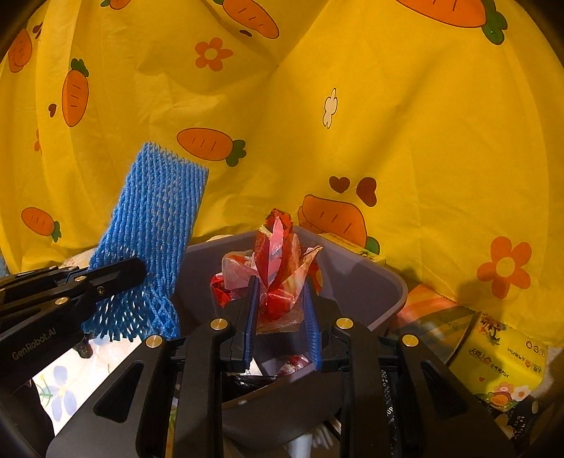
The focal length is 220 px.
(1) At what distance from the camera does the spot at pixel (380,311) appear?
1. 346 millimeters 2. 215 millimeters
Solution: 2
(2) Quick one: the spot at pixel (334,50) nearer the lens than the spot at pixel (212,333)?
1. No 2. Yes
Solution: 1
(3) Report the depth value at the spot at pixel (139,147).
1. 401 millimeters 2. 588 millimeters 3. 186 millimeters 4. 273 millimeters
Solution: 1
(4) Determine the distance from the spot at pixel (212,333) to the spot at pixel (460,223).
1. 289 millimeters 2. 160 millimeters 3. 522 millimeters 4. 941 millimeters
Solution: 1
